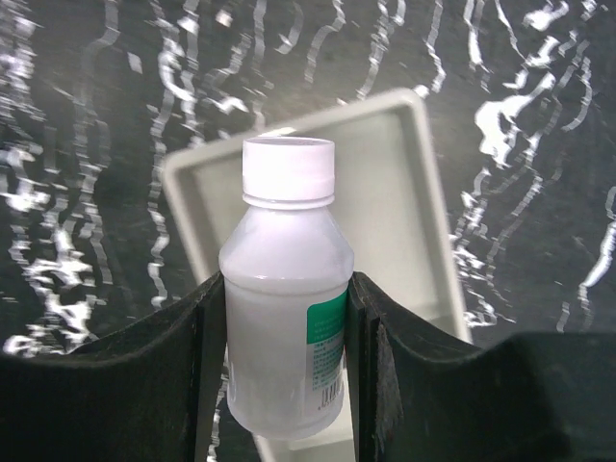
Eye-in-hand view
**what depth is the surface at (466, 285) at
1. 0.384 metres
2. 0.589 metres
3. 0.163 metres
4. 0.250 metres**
4.

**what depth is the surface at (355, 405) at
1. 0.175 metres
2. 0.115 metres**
2.

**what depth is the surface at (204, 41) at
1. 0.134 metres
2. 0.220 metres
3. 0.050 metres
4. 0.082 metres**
2.

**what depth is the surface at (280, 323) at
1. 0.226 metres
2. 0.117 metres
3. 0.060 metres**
2.

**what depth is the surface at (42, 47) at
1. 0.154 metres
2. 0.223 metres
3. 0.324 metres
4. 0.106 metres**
2.

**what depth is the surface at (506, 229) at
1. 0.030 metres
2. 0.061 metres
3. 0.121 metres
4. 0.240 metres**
4.

